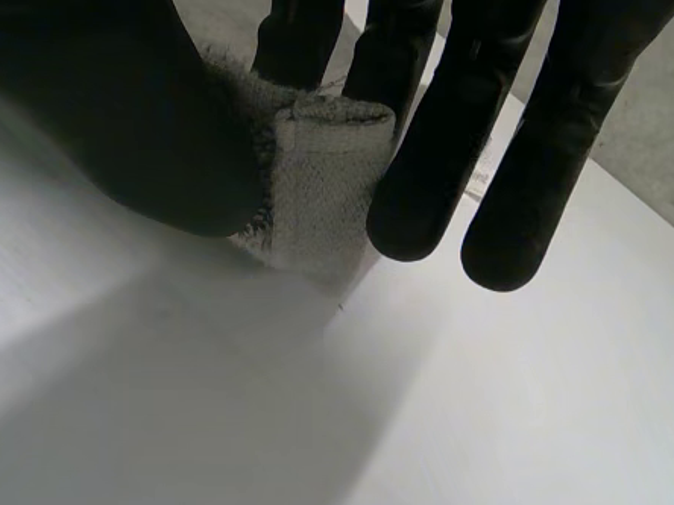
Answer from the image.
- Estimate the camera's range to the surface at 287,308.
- 21.4 cm
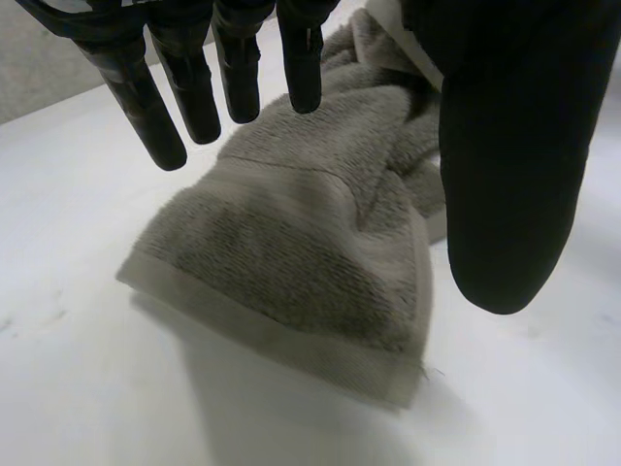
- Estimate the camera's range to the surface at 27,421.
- 18.8 cm
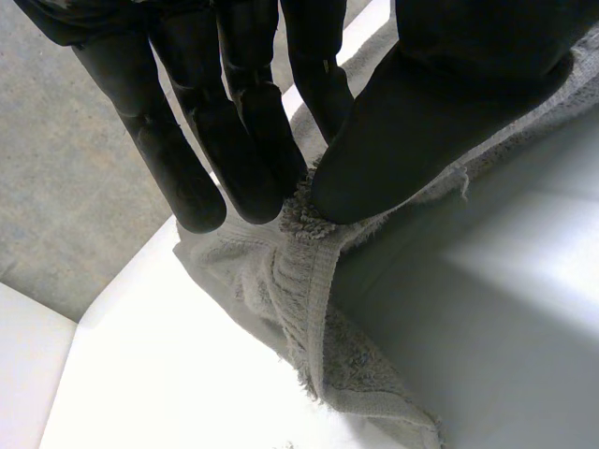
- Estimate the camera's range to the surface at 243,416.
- 20.3 cm
